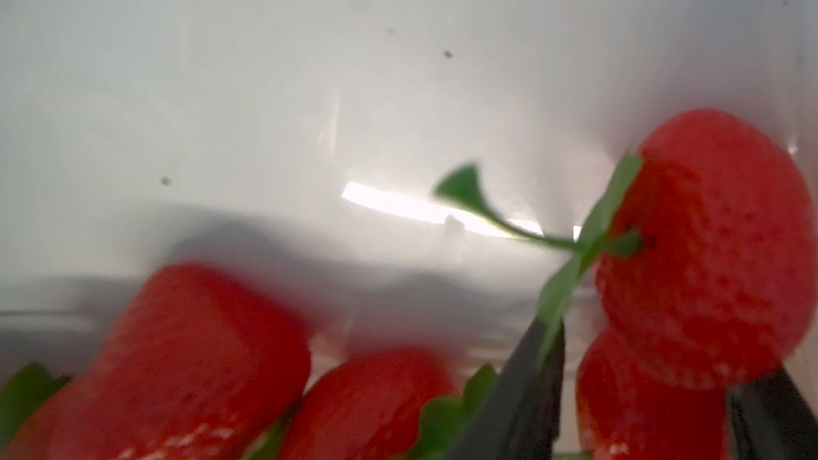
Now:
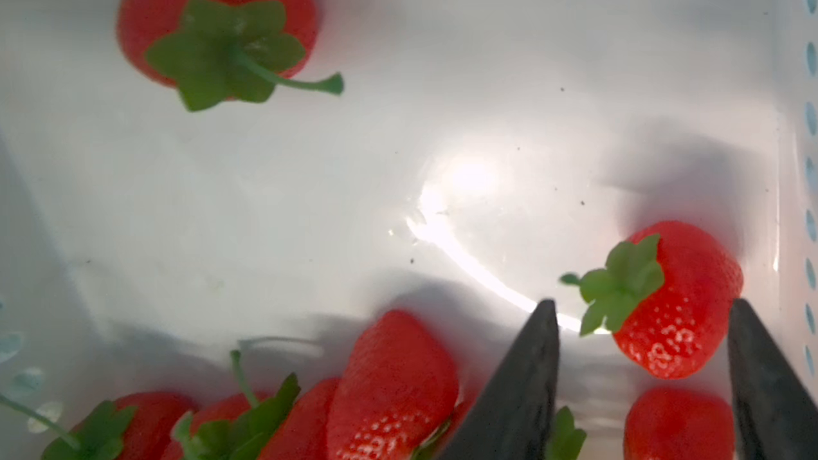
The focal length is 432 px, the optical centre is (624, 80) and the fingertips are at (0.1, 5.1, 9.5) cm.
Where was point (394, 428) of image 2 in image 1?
[161, 457]
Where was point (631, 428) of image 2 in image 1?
[585, 389]
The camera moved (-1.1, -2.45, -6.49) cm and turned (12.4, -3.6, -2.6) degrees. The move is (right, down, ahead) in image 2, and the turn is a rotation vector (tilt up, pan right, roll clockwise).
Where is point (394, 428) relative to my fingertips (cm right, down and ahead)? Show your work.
Same point in image 1: (161, 457)
Lens distortion: small
Corrected for the turn = (161, 457) rotated by (-12.4, 3.6, 2.6) degrees = (94, 595)
Shift in x = 94 − 394 = -300 px
Pixels from centre = 94 − 624 = -530 px
Depth = (focal length × move right − pixels from centre × move ahead) / shift = (432 × (-1.1) − (-530) × (-6.49)) / (-300) = (-475.2 − 3439.7) / (-300) = -3914.9 / (-300) = 13.0 cm
Right of the camera ≈ -6.9 cm
Down from the camera ≈ 9.8 cm
Offset = (right, down, depth) − fingertips = (-6.9, 9.8, 13.0) − (0.1, 5.1, 9.5) = (-7.0, 4.7, 3.5) cm
Is that point where the fingertips would close? no
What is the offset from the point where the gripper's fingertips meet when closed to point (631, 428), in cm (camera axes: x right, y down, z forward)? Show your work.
Same point in image 1: (585, 389)
Lens distortion: small
Corrected for the turn = (585, 389) rotated by (-12.4, 3.6, 2.6) degrees = (588, 555)
Shift in y = 555 − 428 = 127 px
Pixels from centre = 555 − 80 = 475 px
Depth = (focal length × move down − pixels from centre × move ahead) / shift = (432 × (-2.45) − 475 × (-6.49)) / 127 = (-1058.4 − (-3082.75)) / 127 = 2024.35 / 127 = 15.9 cm
Right of the camera ≈ 0.2 cm
Down from the camera ≈ 12.0 cm
Offset = (right, down, depth) − fingertips = (0.2, 12.0, 15.9) − (0.1, 5.1, 9.5) = (0.1, 6.9, 6.4) cm
Is that point where the fingertips would close? no
